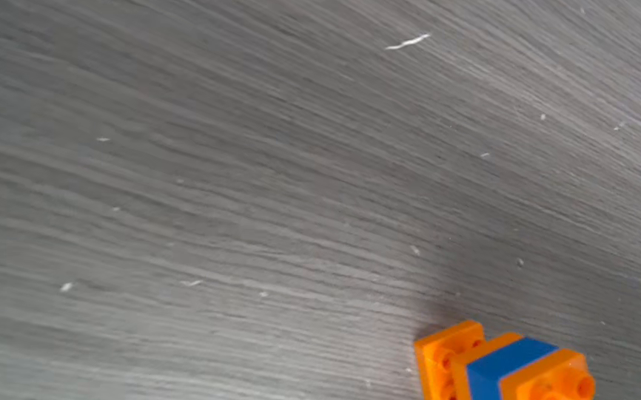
Q: what is distance of the spot at (x=41, y=116) to the camera
In inches, please. Return JSON.
A: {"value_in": 6.7}
Q: what is distance of the spot at (x=149, y=147) to the camera
In inches, please. Return JSON.
A: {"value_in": 7.1}
Q: what is distance of the spot at (x=189, y=59) to the camera
In inches, please. Return JSON.
A: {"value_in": 7.3}
Q: what is distance of the spot at (x=599, y=241) to the camera
In inches, please. Return JSON.
A: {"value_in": 10.2}
Q: what is distance of the spot at (x=200, y=224) to the camera
In inches, please. Return JSON.
A: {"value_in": 7.3}
Q: what is distance of the spot at (x=76, y=289) to the camera
In inches, please. Return JSON.
A: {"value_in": 6.7}
Q: What's the camera's distance to the spot at (x=2, y=4)? In inches, please. Return JSON.
A: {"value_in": 6.6}
Q: Can you estimate how far the spot at (x=76, y=289) is from the spot at (x=2, y=4)? In inches, please. Return JSON.
A: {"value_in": 3.4}
